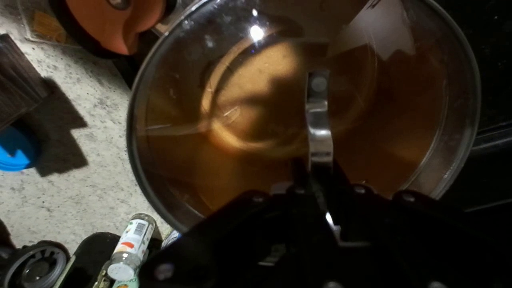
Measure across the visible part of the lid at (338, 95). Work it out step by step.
True size ≈ 21.4 cm
Opposite edges: (129, 122), (478, 78)
Size in pixels = √((478 − 129)² + (122 − 78)²) = 352 px
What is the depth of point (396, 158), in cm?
21.5
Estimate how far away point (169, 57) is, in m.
0.175
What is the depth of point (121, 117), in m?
0.411
